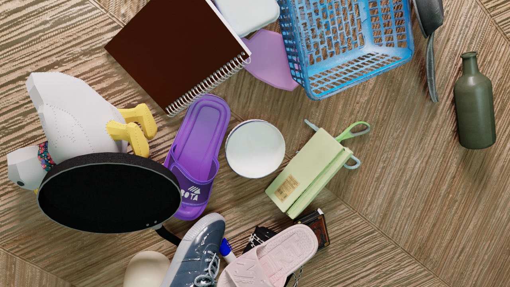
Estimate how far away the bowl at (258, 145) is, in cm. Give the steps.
Opposite edges: (225, 149), (285, 149)
Real size across the line of sight ≈ 12.0 cm
Size in the image = 285 − 225 = 60 px
Focal length ≈ 370 px
Distance = focal length × real size / size in the image = 370 × 12.0 / 60 = 74.0 cm
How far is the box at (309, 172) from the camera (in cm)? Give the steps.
Opposite edges: (336, 140), (278, 207)
Real size across the line of sight ≈ 19.0 cm
Size in the image = √((336 − 278)² + (207 − 140)²) = 89 px
Distance = focal length × real size / size in the image = 370 × 19.0 / 89 = 79.0 cm
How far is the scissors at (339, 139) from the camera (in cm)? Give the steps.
Opposite edges: (305, 123), (368, 123)
Real size across the line of sight ≈ 13.5 cm
Size in the image = 368 − 305 = 63 px
Distance = focal length × real size / size in the image = 370 × 13.5 / 63 = 79.3 cm
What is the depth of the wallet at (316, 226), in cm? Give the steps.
Opposite edges: (306, 213), (324, 247)
Real size across the line of sight ≈ 8.6 cm
Size in the image = √((324 − 306)² + (247 − 213)²) = 38 px
Distance = focal length × real size / size in the image = 370 × 8.6 / 38 = 83.7 cm
